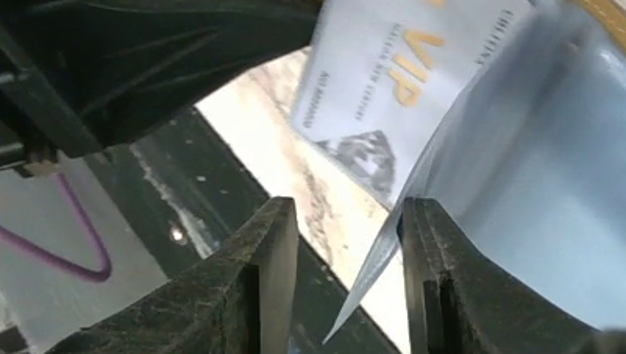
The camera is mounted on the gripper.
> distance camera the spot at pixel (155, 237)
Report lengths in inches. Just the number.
15.7
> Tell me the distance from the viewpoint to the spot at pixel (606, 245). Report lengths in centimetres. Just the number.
15.8
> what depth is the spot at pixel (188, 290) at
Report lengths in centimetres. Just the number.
9.5
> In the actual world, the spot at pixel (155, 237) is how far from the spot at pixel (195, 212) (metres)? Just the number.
0.056
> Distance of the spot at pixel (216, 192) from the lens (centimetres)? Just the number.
33.3
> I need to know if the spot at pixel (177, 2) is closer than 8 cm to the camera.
No.
